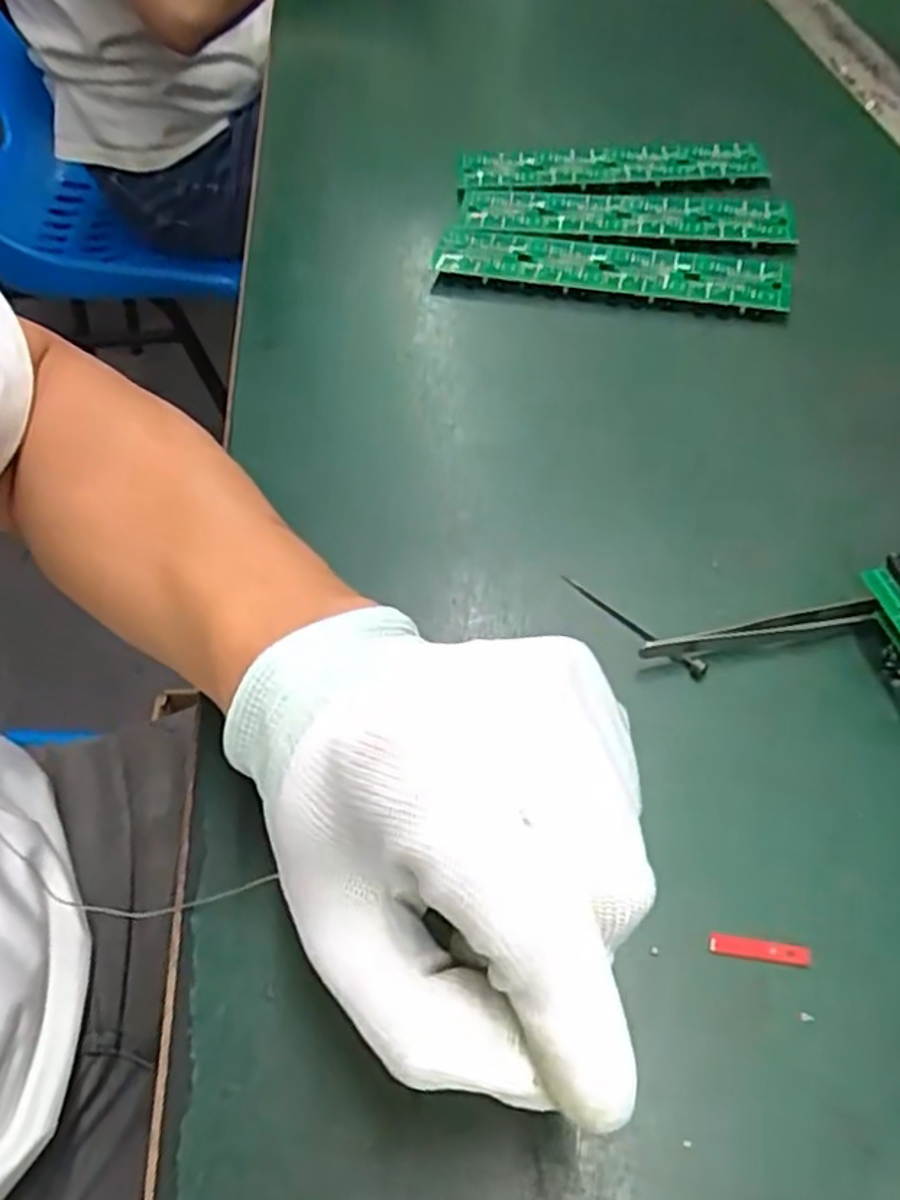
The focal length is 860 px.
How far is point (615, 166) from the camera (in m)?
0.503
